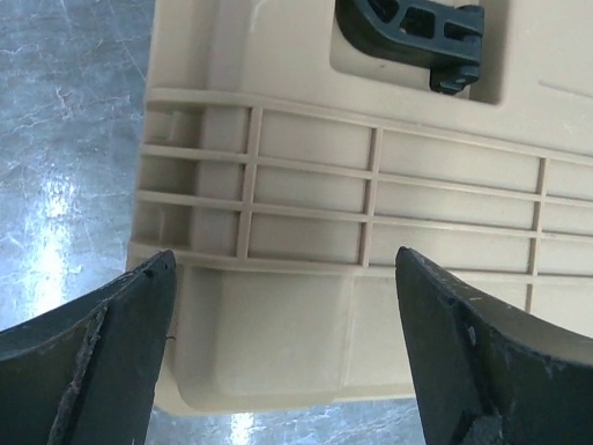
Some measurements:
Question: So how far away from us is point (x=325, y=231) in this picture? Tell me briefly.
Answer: It's 163 millimetres away.

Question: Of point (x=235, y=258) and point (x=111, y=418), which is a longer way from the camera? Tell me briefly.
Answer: Point (x=235, y=258).

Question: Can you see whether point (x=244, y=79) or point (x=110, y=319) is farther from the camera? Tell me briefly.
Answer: Point (x=244, y=79), by depth.

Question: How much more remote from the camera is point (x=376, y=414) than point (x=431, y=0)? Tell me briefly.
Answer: It's 256 millimetres deeper.

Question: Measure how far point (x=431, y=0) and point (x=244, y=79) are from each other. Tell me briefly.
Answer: Estimated: 92 millimetres.

